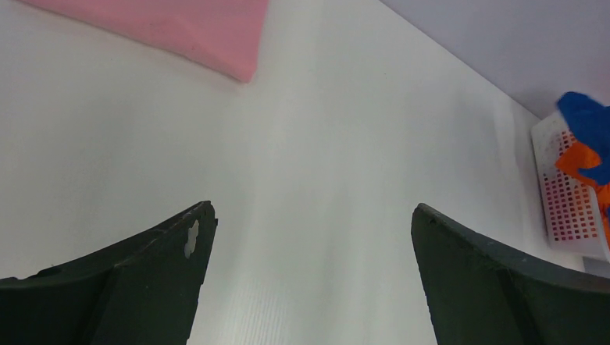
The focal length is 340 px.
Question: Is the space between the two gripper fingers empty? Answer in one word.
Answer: Yes

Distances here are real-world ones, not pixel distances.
Question: Compute the norm of the vector from point (255,281) to point (224,152). Reply in plain English.
Answer: 14 cm

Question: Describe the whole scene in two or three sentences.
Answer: The photo looks down on a mostly bare, pale surface, with two dark gripper fingers reaching in from the lower corners. A piece of pink material lies at the upper left. At the right edge, a white container with small holes in its side holds blue and orange items.

Question: What is the direct line distance between point (335,169) and the basket at (568,211)? Reply in plain English.
Answer: That's roughly 52 cm.

